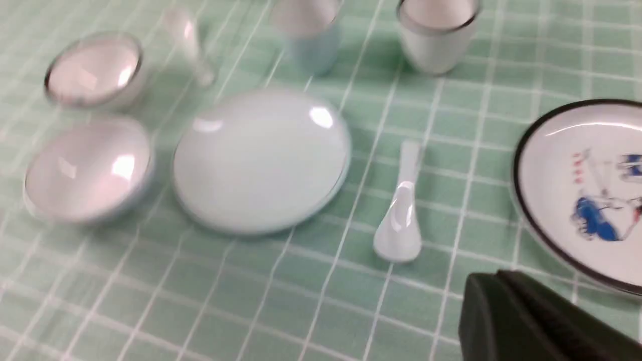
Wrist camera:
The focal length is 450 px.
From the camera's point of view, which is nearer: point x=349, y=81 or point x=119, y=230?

point x=119, y=230

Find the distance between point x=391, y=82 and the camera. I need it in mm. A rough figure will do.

507

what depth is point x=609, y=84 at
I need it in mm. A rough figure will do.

466

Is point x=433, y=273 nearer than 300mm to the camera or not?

No.

